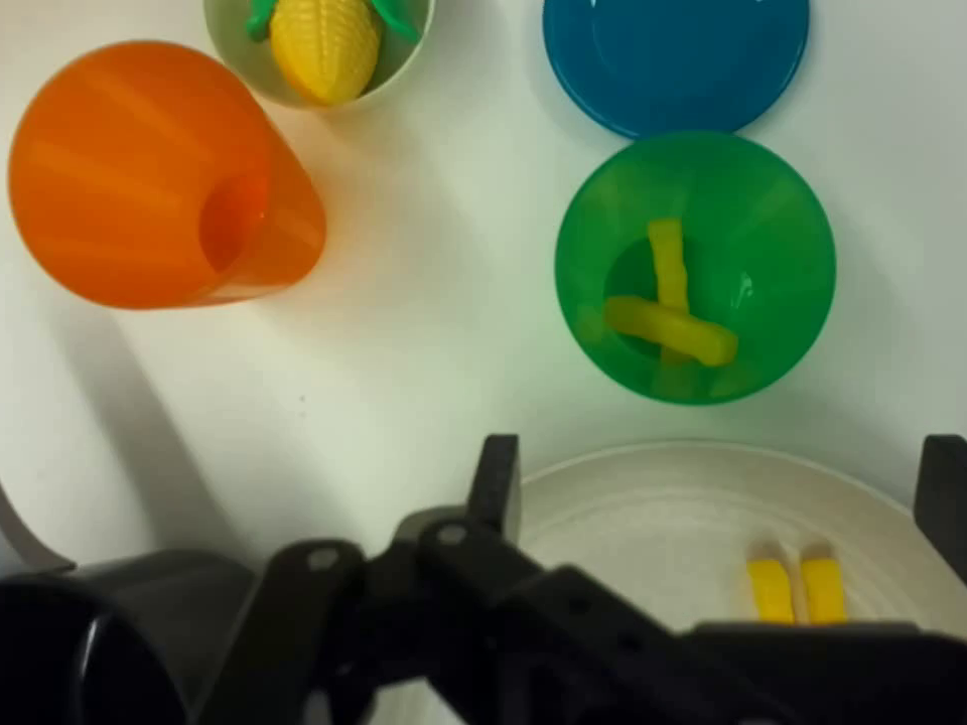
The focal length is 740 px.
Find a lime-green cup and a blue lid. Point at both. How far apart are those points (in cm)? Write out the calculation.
Lime-green cup: at (701, 177), depth: about 22.2 cm
Blue lid: at (670, 63), depth: about 27.4 cm
Gap across the image: about 5.5 cm
Depth gap = 27.4 - 22.2 = 5.2 cm
Distance = sqrt(gap across the image^2 + depth gap^2) = sqrt(5.5^2 + 5.2^2) = 7.6 cm
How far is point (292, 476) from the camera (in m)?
0.28
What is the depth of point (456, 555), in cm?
11.0
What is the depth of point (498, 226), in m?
0.28
